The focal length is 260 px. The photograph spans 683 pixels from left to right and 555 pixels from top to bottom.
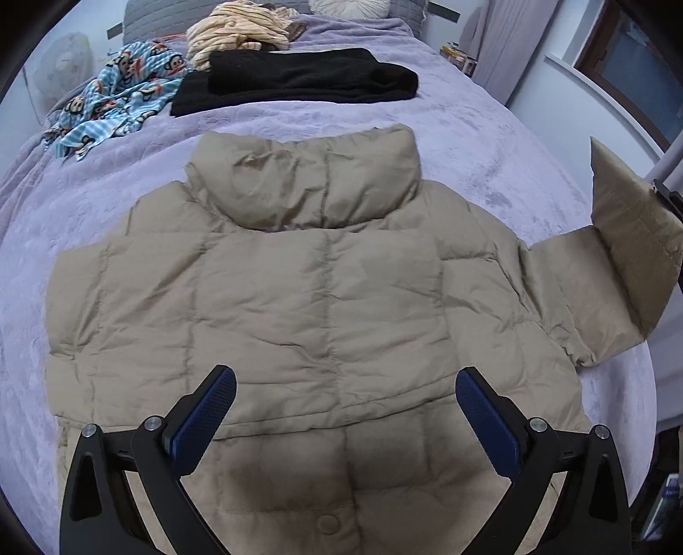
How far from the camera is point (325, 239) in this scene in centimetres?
20.8

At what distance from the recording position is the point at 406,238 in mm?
209

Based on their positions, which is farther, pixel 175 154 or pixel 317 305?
pixel 175 154

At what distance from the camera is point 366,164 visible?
22.3 cm

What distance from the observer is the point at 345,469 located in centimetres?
14.4

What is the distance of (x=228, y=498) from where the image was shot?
0.412ft

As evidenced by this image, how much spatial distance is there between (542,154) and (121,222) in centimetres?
78.3

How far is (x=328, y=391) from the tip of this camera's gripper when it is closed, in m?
0.040

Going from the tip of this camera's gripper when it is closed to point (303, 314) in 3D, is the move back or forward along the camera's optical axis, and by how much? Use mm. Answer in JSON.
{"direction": "forward", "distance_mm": 46}

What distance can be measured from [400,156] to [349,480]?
27.0 cm

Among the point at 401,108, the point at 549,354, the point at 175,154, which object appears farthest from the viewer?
the point at 401,108

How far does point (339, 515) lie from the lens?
128mm

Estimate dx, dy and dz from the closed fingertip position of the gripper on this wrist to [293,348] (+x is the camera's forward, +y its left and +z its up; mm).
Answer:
(37, 31, -1)

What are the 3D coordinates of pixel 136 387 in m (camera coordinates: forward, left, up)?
(0.139, 0.148, -0.068)

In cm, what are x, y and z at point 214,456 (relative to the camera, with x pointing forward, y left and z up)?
(14.2, 8.8, -11.2)

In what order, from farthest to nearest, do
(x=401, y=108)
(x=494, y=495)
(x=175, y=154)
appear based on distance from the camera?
(x=401, y=108)
(x=175, y=154)
(x=494, y=495)

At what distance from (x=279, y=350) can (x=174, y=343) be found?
7.6cm

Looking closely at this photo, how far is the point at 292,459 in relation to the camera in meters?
0.144

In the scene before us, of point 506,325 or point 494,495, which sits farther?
point 506,325

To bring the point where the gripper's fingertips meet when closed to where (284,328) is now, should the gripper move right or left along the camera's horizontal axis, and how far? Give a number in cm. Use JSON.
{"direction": "left", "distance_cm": 3.8}

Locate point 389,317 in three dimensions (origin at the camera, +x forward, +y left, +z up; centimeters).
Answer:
(18.8, -3.4, -1.8)

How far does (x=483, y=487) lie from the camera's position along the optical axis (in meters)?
0.134

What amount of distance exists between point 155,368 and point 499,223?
1.147 ft

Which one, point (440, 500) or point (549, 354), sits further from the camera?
point (549, 354)

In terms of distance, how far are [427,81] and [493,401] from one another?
2.529 feet

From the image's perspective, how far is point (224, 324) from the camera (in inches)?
6.44

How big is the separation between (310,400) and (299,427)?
20 millimetres
